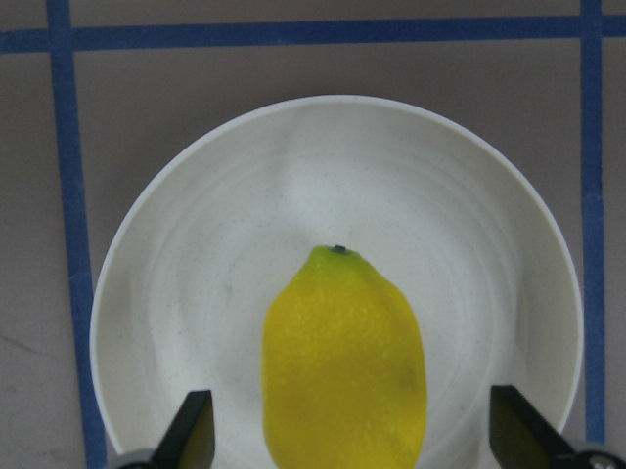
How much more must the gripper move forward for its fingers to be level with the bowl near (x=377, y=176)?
For the fingertips to be even with the bowl near (x=377, y=176), the arm must advance 45 millimeters.

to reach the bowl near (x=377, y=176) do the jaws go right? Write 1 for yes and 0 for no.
1

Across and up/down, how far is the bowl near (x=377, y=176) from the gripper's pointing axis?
The alignment correction needed for the bowl near (x=377, y=176) in the gripper's own frame is 15 millimeters right and 78 millimeters up.

